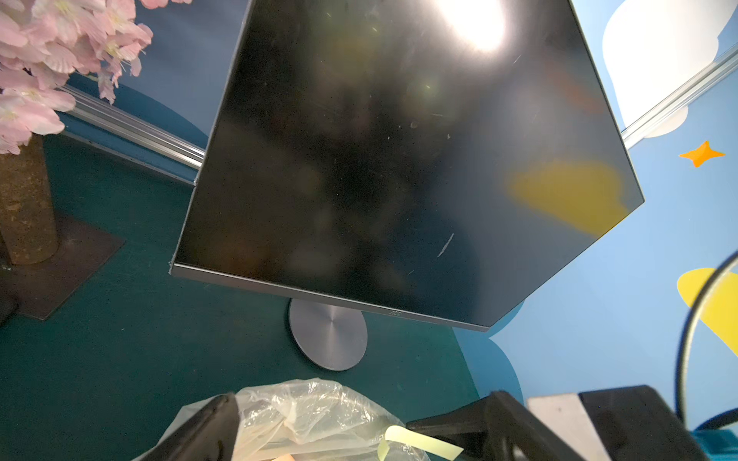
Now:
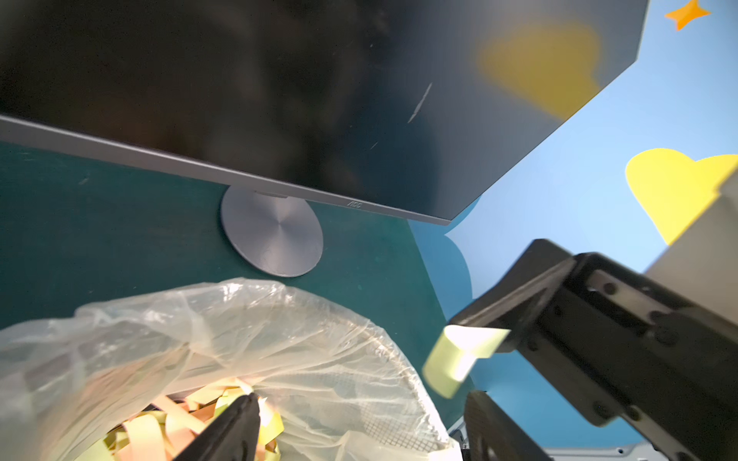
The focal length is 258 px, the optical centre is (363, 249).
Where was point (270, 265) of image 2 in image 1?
[322, 359]
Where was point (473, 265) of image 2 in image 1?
[523, 374]
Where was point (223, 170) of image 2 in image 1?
[304, 291]
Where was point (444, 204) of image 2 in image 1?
[484, 312]
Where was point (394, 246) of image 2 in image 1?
[436, 346]
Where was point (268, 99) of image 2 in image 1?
[340, 251]
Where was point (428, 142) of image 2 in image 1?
[456, 267]
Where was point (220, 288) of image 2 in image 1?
[307, 384]
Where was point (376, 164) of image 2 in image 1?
[414, 284]
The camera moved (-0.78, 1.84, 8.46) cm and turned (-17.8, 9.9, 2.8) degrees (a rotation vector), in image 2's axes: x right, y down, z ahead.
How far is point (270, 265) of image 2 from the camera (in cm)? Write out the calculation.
In image 1: (322, 359)
Lens distortion: small, but non-square pixels can throw off triangulation
Depth by eye ≈ 42.2 cm
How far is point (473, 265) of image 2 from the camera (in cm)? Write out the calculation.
In image 1: (523, 374)
Lens distortion: small, but non-square pixels can throw off triangulation
Depth by eye ≈ 79.2 cm
